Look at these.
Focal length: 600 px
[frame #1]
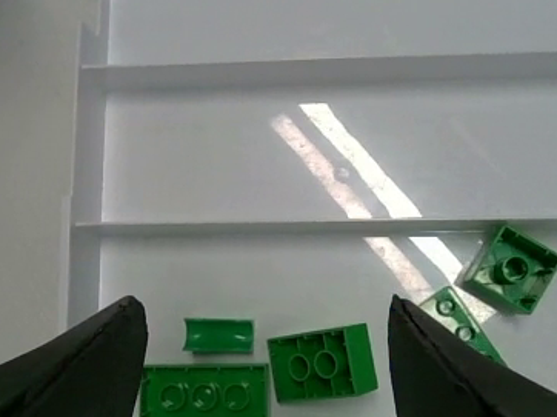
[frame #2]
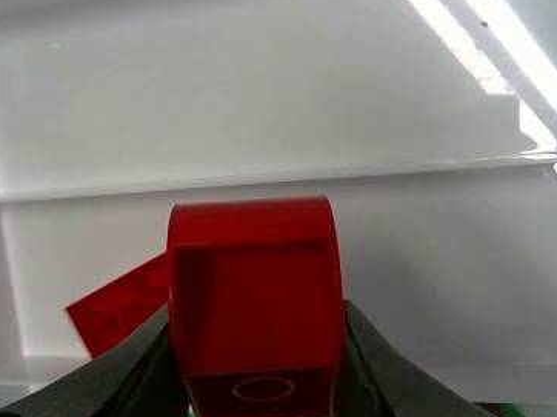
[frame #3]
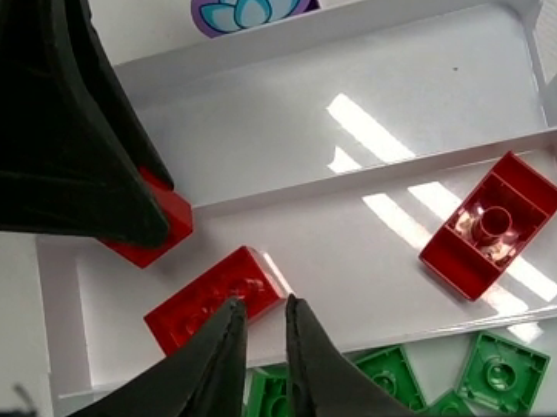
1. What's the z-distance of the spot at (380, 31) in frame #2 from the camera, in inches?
9.0 in.
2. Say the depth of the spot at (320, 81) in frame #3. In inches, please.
Roughly 12.7 in.
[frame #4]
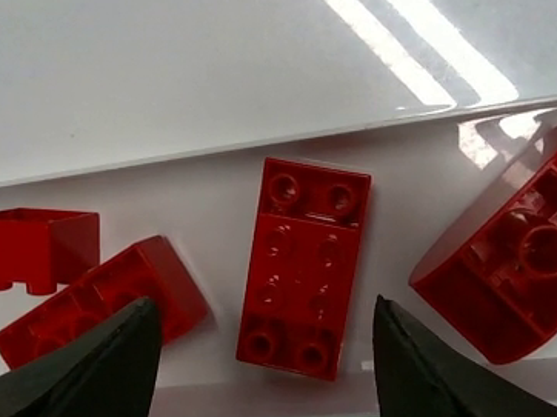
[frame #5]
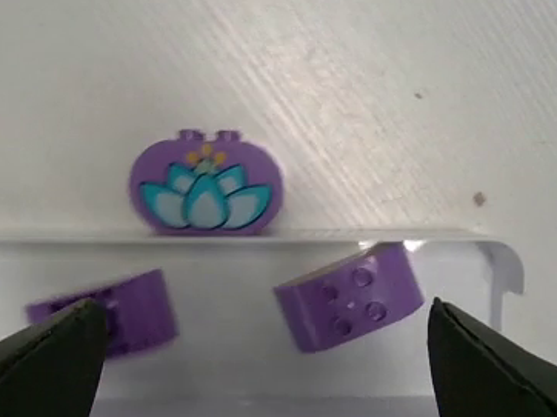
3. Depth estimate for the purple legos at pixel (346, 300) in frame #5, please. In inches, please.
The depth is 10.2 in.
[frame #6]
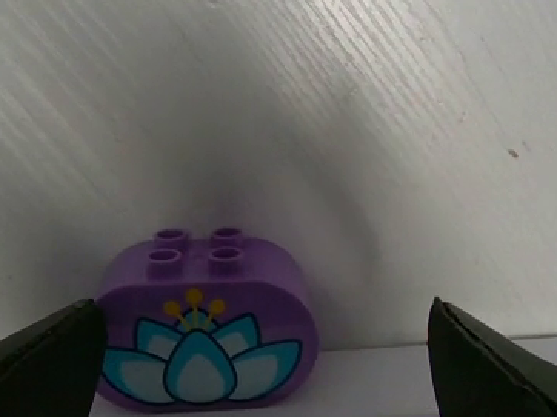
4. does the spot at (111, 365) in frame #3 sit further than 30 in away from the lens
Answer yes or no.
no
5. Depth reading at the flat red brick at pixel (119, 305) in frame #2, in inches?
About 9.9 in from the camera.
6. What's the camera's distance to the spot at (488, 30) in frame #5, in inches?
It's roughly 10.8 in from the lens.
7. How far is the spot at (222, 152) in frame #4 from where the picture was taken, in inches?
I'd estimate 7.8 in.
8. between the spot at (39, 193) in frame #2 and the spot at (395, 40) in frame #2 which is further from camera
The spot at (39, 193) in frame #2, I'd say.
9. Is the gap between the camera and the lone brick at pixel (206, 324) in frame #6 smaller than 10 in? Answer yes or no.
yes
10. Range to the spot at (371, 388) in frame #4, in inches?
7.2 in from the camera.
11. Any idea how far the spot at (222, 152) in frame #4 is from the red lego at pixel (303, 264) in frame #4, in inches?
Straight line: 1.8 in.
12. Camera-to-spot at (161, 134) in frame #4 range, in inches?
It's about 8.0 in away.
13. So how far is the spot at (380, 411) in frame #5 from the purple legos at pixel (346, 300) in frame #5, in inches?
2.3 in or so.
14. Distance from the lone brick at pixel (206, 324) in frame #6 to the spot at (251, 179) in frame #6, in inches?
Around 1.8 in, point to point.
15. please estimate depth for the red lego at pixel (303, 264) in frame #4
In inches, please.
The depth is 7.0 in.
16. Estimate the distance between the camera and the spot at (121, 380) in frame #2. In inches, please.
It's about 3.6 in away.
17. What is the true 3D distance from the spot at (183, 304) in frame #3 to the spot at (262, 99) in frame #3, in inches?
My estimate is 4.6 in.
